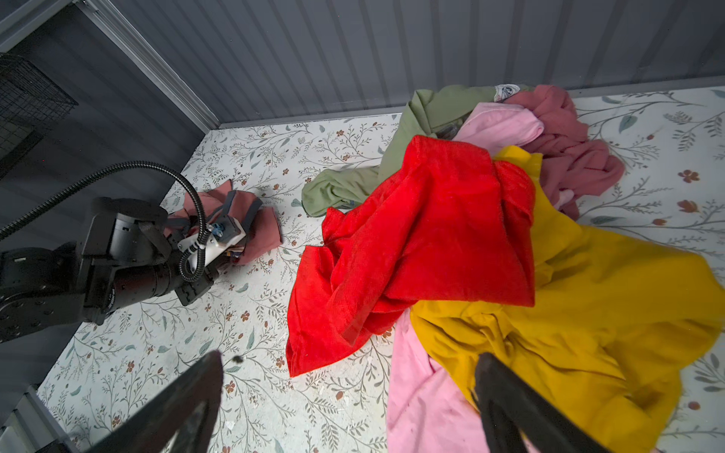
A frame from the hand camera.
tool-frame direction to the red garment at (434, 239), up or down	Down.
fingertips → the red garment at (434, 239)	159mm.
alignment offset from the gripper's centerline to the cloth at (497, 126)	193mm to the right and 43mm up.
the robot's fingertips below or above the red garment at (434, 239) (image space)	Below.
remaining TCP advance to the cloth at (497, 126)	276mm.
